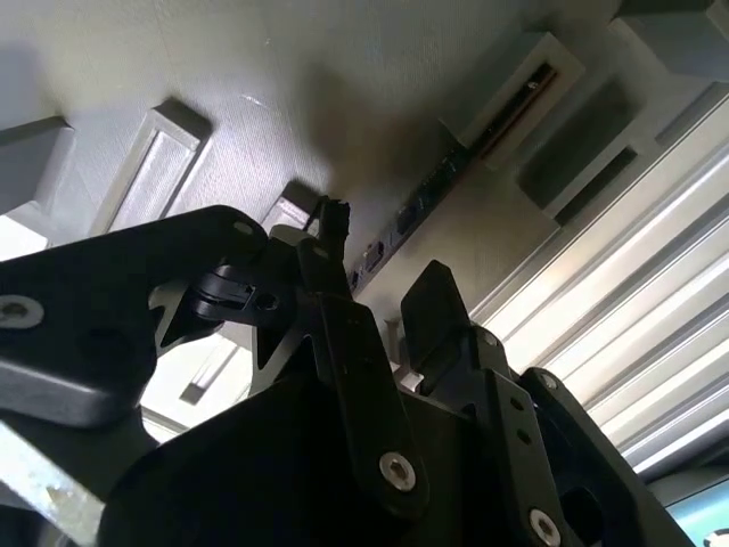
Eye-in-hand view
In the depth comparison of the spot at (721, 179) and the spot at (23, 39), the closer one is the spot at (23, 39).
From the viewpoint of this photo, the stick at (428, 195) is one hundred forty-nine millimetres away.
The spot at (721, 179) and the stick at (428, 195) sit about one hundred twelve millimetres from each other.
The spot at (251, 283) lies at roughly ninety-nine millimetres from the camera.
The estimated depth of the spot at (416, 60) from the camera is one hundred thirty-nine millimetres.
